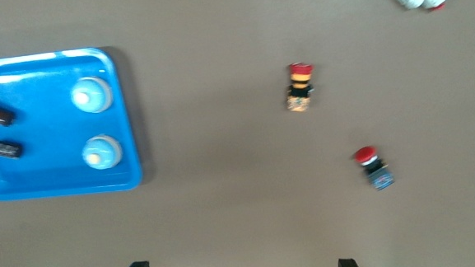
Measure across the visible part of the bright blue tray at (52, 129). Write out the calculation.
Real span ≈ 26.5 cm
Edge pixels: (58, 52), (71, 193)
Span in pixels = √((71 - 58)² + (193 - 52)²) = 142 px
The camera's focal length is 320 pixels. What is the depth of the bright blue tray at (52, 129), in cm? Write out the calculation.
Depth = focal length · real span / span in pixels = 320 · 26.5 / 142 = 59.7 cm
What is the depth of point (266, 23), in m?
0.526
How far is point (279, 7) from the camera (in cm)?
51.7
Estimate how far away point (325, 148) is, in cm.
59.2
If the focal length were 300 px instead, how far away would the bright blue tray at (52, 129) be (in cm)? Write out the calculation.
Depth = focal length · real span / span in pixels = 300 · 26.5 / 142 = 56.0 cm
